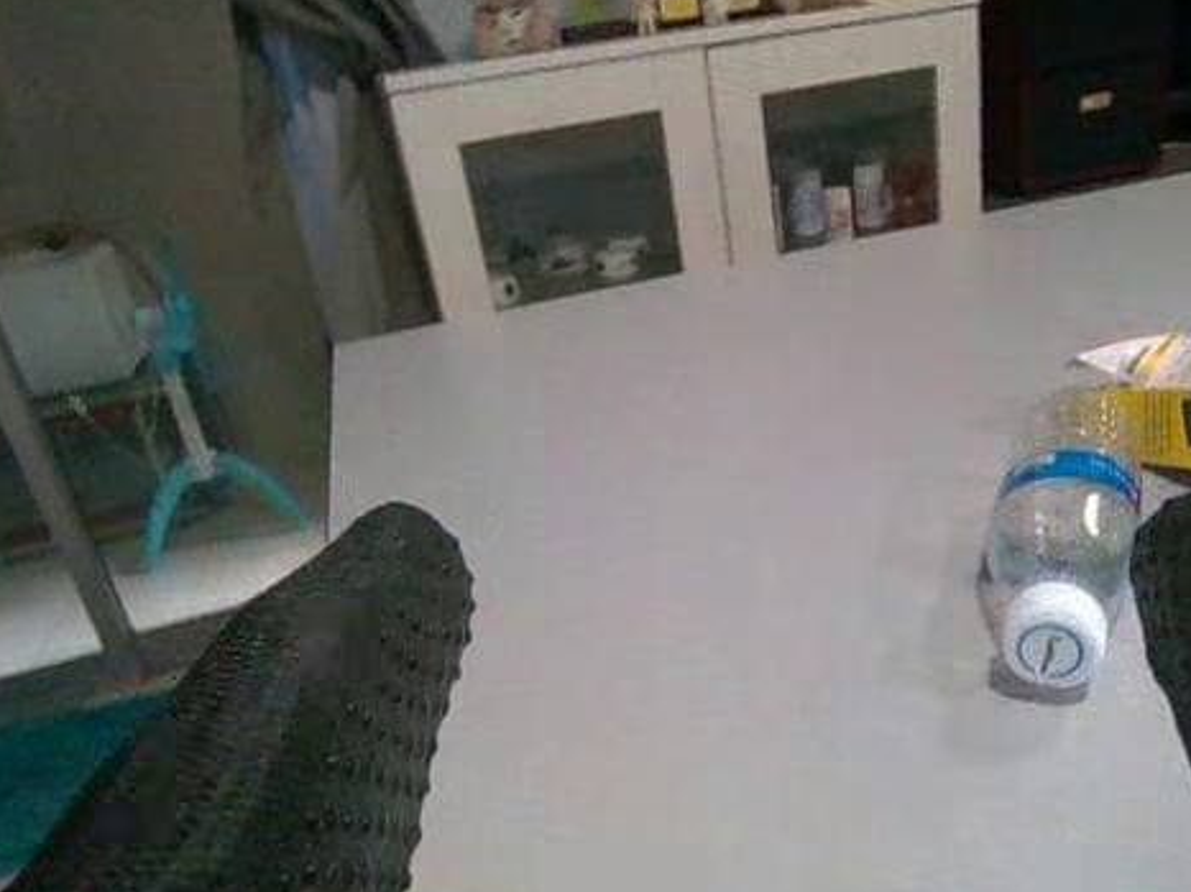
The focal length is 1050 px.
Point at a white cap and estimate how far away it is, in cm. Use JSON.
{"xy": [1056, 627], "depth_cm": 30.3}
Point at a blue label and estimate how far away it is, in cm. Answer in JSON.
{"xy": [1069, 463], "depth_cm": 35.9}
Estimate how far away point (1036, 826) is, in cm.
28.0
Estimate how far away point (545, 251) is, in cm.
118.1
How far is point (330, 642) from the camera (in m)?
0.074
